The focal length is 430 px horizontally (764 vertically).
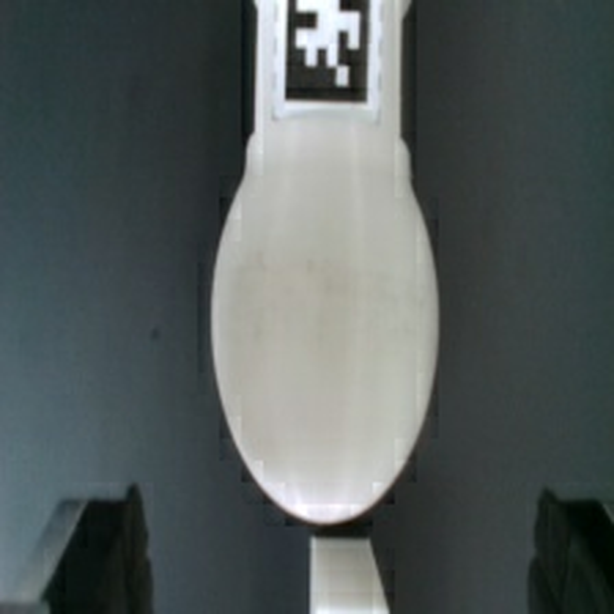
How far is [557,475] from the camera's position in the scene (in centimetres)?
15.2

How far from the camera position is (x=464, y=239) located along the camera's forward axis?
148 mm

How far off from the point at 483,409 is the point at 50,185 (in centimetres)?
15.1

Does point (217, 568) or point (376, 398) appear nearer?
point (376, 398)

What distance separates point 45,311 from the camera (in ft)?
0.469

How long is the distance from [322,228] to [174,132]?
0.072 meters

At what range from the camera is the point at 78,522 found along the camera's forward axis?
0.245 ft

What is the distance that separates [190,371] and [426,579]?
91 millimetres

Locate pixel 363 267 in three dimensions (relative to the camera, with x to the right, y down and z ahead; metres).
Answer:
(0.011, -0.004, 0.093)

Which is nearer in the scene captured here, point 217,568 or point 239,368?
point 239,368

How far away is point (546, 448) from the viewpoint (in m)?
0.152

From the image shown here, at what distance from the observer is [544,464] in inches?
5.99

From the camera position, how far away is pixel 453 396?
0.492ft

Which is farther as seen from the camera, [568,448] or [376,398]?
[568,448]

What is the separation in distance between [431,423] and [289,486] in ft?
0.224

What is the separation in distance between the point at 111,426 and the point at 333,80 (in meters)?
0.100

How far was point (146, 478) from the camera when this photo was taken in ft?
0.479

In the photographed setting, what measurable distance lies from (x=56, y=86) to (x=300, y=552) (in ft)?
0.388

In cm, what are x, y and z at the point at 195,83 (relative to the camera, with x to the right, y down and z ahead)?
(-3.8, -4.0, 14.3)

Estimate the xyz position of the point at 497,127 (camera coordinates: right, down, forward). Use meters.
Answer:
(0.063, -0.033, 0.148)

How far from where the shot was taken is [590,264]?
151 mm
